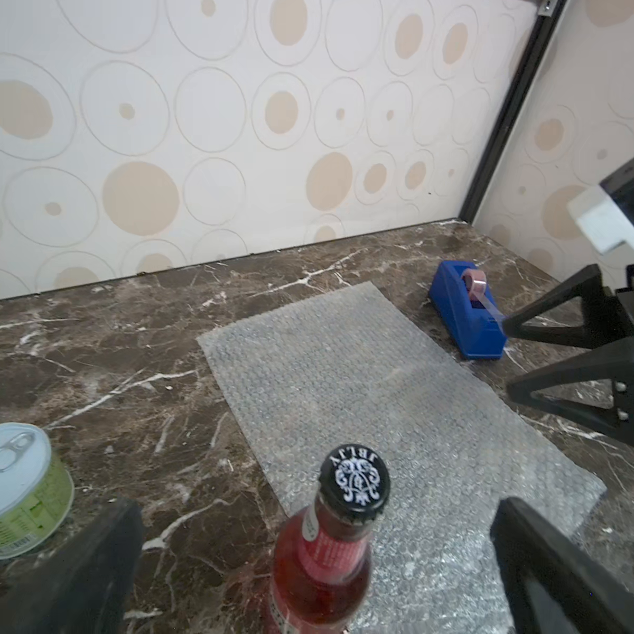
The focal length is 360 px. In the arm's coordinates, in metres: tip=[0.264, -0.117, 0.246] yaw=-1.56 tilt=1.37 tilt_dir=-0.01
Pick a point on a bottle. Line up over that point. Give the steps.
Bottle: pixel (323, 553)
Spot straight below the gripper: below the image
Gap right in the image ~ 0.011 m
Gap up in the image ~ 0.017 m
Image right, in the arm's axes = (cos(yaw), sin(yaw)) = (cos(-1.56), sin(-1.56)) = (0.011, -1.000)
Image up, in the arm's axes = (-sin(yaw), cos(yaw)) = (1.000, 0.011)
Move = gap right * image right + gap up * image up = 0.011 * (0.011, -1.000) + 0.017 * (1.000, 0.011) = (0.017, -0.011) m
New position = tip + move = (0.264, -0.117) + (0.017, -0.011) = (0.281, -0.128) m
Length of the move = sqrt(0.017**2 + (-0.011)**2) = 0.02025 m
Already lined up (within 0.02 m)? 0.02025 >= 0.02, so no
